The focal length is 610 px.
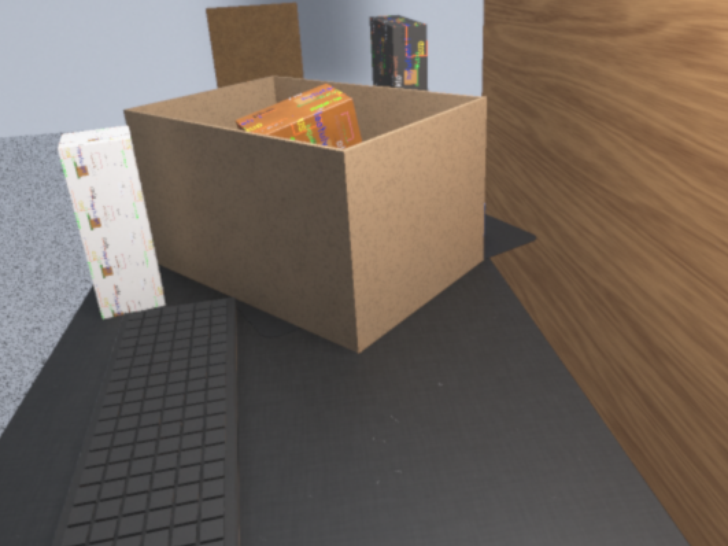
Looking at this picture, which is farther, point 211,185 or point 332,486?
point 211,185

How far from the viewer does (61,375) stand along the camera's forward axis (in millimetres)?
649

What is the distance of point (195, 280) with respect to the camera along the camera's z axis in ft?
2.691

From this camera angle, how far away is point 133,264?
2.388ft

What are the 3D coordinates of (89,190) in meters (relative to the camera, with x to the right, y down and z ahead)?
(-0.304, -0.093, 0.674)

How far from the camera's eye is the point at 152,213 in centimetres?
82.4

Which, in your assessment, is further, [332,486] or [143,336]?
[143,336]

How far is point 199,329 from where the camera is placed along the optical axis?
2.221 ft

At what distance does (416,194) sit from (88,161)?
1.179 feet

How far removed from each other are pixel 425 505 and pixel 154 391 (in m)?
0.276

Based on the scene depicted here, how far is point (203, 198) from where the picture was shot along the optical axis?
72.8 cm

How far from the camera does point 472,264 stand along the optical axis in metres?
0.801

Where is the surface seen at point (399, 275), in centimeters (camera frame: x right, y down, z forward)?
(4.0, 0.1, 67.3)

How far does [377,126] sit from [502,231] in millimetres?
242

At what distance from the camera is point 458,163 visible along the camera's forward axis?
709mm

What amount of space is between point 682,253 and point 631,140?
17.6 centimetres
